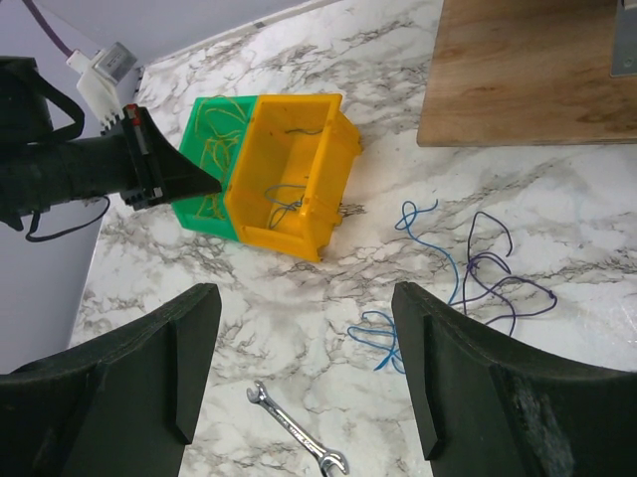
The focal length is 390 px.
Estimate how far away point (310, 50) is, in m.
0.572
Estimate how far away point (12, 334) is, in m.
0.672
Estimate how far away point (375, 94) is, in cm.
49.1
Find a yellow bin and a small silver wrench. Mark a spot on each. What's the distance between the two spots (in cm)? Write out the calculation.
Yellow bin: pixel (302, 144), depth ~ 52.5 cm
Small silver wrench: pixel (328, 457), depth ~ 40.3 cm
Offset in the image plane ~ 35.6 cm
Depth offset = 52.5 - 40.3 = 12.2 cm
Straight-line distance = sqrt(offset in the image plane**2 + depth offset**2) = sqrt(35.6**2 + 12.2**2) = 37.6 cm
